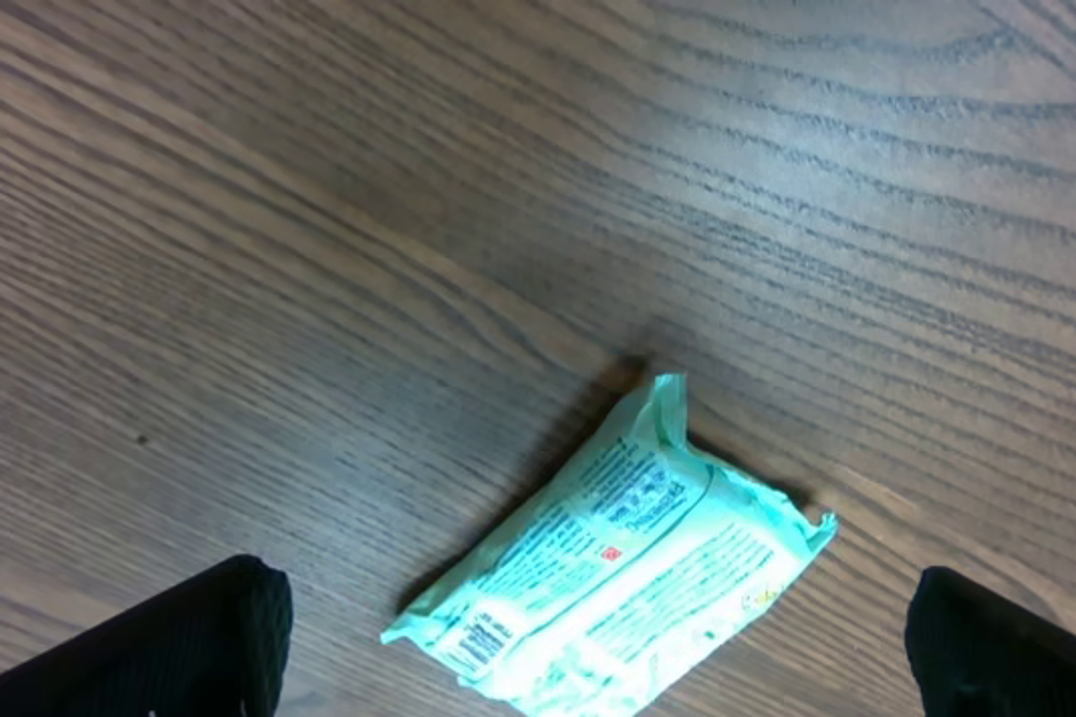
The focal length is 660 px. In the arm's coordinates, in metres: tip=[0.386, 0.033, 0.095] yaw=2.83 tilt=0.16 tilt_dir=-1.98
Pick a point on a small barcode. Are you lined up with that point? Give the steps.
Small barcode: pixel (484, 641)
Spot straight below the gripper: (584, 377)
Error right in the picture ≈ -0.030 m
Error up in the picture ≈ -0.080 m
Picture right, in the arm's axes = (cos(yaw), sin(yaw)) = (cos(2.83), sin(2.83)) = (-0.952, 0.307)
Picture up, in the arm's axes = (-sin(yaw), cos(yaw)) = (-0.307, -0.952)
Move = error right * picture right + error up * picture up = -0.030 * (-0.952, 0.307) + (-0.080) * (-0.307, -0.952) = (0.053, 0.067) m
New position = tip + move = (0.386, 0.033) + (0.053, 0.067) = (0.439, 0.100) m
Distance to move = sqrt(0.053^2 + 0.067^2) = 0.085 m
Lined up (within 0.02 m)? 0.085 >= 0.02, so no
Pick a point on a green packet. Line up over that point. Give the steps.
Green packet: pixel (651, 552)
Spot straight below the gripper: (584, 377)
Error right in the picture ≈ 0.019 m
Error up in the picture ≈ -0.042 m
Picture right, in the arm's axes = (cos(yaw), sin(yaw)) = (cos(2.83), sin(2.83)) = (-0.952, 0.307)
Picture up, in the arm's axes = (-sin(yaw), cos(yaw)) = (-0.307, -0.952)
Move = error right * picture right + error up * picture up = 0.019 * (-0.952, 0.307) + (-0.042) * (-0.307, -0.952) = (-0.005, 0.046) m
New position = tip + move = (0.386, 0.033) + (-0.005, 0.046) = (0.381, 0.079) m
Distance to move = sqrt((-0.005)^2 + 0.046^2) = 0.046 m
Lined up before the move (within 0.02 m)? 0.046 >= 0.02, so no
